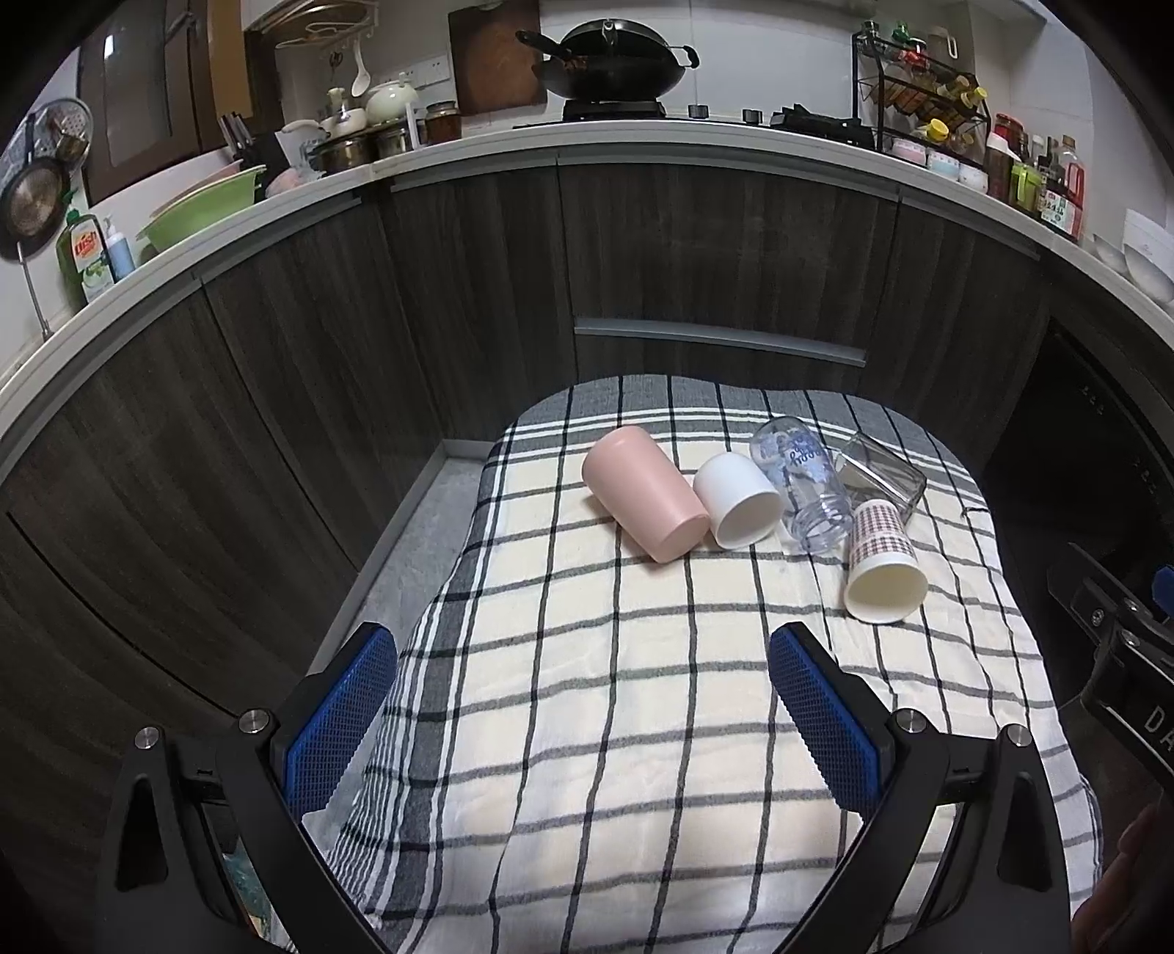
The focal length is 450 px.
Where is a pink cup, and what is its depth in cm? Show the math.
Pixel: (629, 475)
Endpoints: (600, 439), (691, 549)
Size in pixels = √((691 - 600)² + (549 - 439)²) = 143 px
True size ≈ 11.9 cm
Distance = focal length · true size / size in pixels = 450 · 11.9 / 143 = 37.4 cm
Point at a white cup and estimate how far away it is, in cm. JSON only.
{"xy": [743, 505], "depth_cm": 34.3}
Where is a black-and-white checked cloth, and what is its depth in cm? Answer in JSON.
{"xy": [588, 770], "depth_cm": 26.0}
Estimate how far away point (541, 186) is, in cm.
64.1
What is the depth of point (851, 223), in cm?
55.2
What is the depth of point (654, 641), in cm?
32.6
